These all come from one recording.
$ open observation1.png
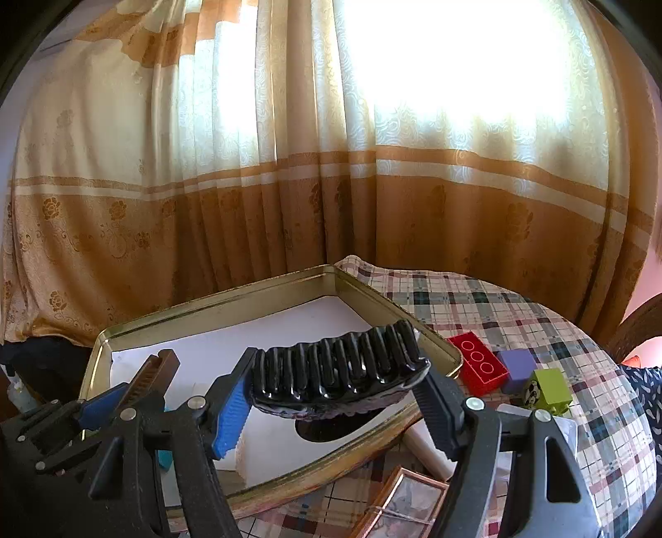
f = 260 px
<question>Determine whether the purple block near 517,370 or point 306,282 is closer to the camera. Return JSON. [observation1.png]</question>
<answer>{"result": "purple block near 517,370"}</answer>
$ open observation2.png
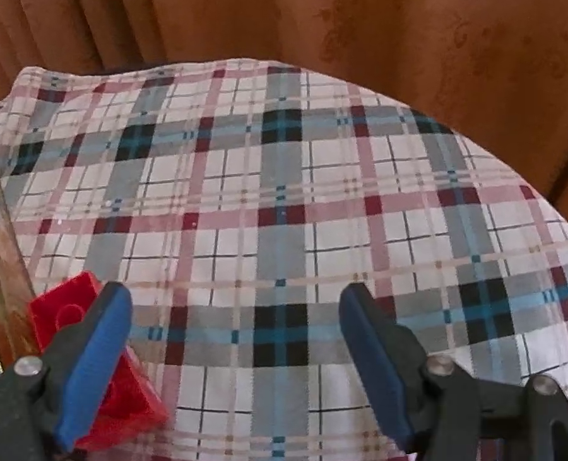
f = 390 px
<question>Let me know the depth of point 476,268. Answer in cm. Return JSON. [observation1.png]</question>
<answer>{"result_cm": 48.8}</answer>
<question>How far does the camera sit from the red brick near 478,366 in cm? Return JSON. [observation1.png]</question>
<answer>{"result_cm": 18.3}</answer>
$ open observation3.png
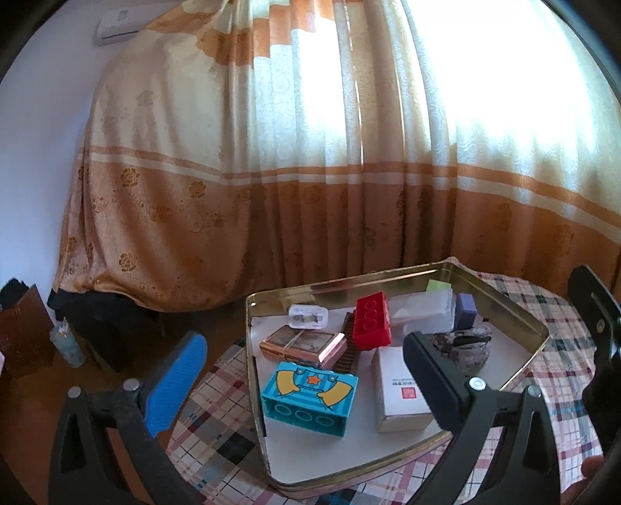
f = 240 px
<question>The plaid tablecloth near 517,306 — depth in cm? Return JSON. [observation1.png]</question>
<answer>{"result_cm": 26.6}</answer>
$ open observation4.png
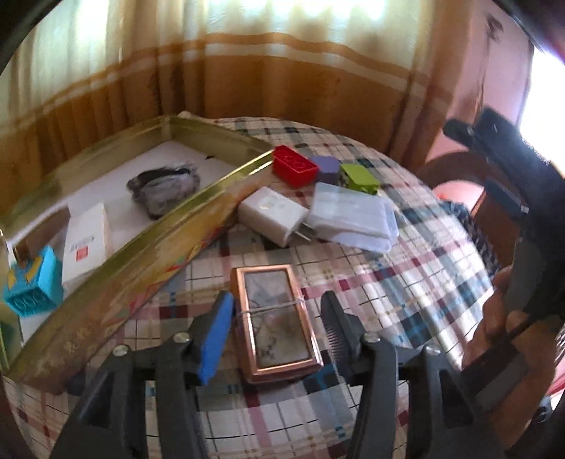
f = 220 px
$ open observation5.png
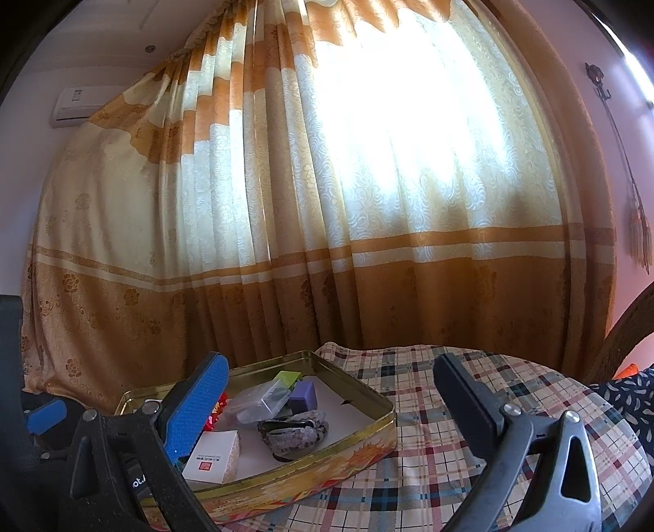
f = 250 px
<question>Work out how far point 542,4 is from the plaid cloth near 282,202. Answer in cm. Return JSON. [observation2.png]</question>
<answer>{"result_cm": 32.8}</answer>
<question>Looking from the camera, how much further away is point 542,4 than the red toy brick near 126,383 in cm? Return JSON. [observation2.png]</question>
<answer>{"result_cm": 15.0}</answer>
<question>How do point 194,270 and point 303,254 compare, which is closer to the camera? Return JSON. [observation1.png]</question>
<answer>{"result": "point 303,254"}</answer>
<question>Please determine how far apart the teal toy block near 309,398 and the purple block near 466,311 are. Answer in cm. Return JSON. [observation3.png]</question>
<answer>{"result_cm": 18.2}</answer>
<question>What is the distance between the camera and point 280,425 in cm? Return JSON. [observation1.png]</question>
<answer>{"result_cm": 16.3}</answer>
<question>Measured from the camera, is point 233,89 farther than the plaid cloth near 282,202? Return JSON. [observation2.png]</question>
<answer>{"result": true}</answer>
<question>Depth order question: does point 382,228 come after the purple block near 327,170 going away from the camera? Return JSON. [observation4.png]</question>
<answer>{"result": false}</answer>
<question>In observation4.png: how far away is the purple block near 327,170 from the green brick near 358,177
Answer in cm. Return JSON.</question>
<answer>{"result_cm": 3.8}</answer>
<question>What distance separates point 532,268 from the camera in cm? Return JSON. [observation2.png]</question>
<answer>{"result_cm": 13.9}</answer>
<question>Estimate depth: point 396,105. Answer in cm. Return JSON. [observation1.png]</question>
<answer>{"result_cm": 41.8}</answer>
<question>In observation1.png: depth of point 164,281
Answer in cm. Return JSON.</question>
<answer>{"result_cm": 99.0}</answer>
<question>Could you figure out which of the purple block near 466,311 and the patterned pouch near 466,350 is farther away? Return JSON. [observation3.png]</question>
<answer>{"result": "purple block"}</answer>
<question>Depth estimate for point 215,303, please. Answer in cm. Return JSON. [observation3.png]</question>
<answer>{"result_cm": 112.2}</answer>
